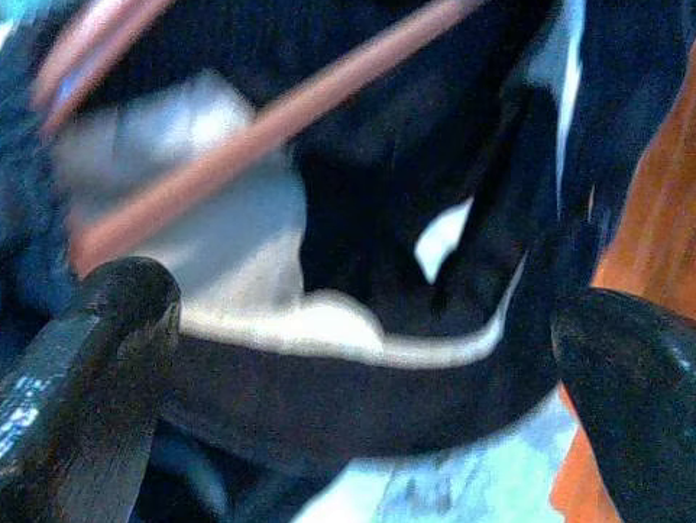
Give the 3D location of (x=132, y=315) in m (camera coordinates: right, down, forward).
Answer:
(-0.029, 0.007, 0.079)

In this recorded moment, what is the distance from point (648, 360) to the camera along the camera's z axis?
7.6 centimetres

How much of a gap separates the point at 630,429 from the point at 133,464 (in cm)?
7.0

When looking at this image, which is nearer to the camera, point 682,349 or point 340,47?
point 682,349

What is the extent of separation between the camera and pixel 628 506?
0.270 feet

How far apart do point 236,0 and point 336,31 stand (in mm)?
34

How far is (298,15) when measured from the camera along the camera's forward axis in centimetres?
17.3

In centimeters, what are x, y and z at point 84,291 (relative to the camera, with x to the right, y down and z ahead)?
(-3.8, 0.4, 8.3)

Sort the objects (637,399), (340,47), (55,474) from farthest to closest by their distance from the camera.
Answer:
(340,47) > (637,399) > (55,474)

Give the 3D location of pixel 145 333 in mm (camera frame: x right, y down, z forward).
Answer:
(-29, 10, 81)

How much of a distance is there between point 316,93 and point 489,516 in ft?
2.36

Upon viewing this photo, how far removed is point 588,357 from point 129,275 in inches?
2.86

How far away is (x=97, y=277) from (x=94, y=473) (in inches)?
1.26

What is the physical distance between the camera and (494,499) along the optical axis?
2.525 feet

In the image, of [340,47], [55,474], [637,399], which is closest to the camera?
[55,474]

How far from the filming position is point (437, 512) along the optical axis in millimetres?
769

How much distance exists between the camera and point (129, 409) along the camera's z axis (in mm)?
77

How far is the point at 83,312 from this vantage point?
2.94 inches

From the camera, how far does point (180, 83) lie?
0.542ft

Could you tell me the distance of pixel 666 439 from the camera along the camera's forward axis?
2.86 inches

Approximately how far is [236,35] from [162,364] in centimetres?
11.0

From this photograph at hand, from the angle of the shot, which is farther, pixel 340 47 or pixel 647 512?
pixel 340 47

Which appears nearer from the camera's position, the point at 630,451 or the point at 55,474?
the point at 55,474
